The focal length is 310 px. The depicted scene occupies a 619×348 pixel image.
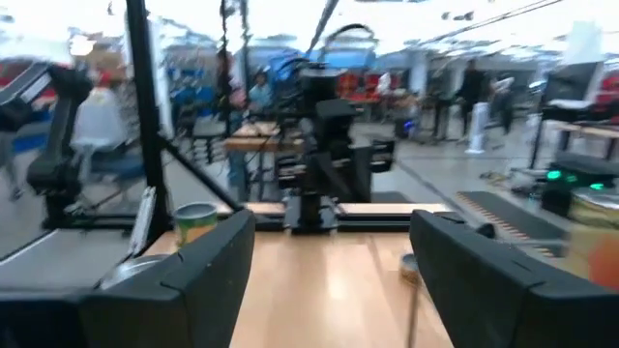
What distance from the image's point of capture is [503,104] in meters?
5.235

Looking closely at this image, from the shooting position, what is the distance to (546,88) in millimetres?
3714

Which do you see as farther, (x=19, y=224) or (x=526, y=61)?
(x=526, y=61)

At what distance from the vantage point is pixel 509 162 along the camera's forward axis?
488.5 cm

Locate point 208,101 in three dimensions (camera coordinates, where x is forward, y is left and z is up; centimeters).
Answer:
(297.6, 96.2, 69.2)

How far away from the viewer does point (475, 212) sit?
10.646 feet

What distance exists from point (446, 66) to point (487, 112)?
1072 mm

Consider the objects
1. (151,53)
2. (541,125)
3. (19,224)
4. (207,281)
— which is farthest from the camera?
(541,125)

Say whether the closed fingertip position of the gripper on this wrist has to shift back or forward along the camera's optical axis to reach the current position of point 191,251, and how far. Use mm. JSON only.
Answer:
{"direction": "back", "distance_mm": 39}

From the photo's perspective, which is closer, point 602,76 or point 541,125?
point 602,76

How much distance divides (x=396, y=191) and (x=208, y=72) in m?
3.175

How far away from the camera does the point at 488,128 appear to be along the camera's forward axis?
5384 mm

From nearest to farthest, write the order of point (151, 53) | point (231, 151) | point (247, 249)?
point (247, 249) < point (151, 53) < point (231, 151)

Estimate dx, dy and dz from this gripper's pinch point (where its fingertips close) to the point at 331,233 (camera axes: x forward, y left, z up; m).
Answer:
(0.632, -0.042, -0.122)

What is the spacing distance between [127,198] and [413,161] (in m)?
4.055

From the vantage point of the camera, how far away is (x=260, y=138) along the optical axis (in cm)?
216.4

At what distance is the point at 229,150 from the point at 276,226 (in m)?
1.479

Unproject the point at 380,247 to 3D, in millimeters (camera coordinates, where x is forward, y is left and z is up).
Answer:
(679, -156, -161)

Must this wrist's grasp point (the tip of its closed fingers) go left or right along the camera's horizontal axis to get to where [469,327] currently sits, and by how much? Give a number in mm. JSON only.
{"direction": "right", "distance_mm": 29}

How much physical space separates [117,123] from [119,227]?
9.280 ft

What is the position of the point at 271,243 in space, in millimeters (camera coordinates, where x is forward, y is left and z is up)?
(696, 84, -154)

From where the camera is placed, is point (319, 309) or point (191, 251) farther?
point (319, 309)

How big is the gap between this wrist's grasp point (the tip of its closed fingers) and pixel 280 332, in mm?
396

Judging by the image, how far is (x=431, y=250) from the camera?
0.092m

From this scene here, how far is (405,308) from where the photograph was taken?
49.1 centimetres

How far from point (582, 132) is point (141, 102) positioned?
4239 mm

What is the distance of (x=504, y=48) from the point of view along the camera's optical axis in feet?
16.535
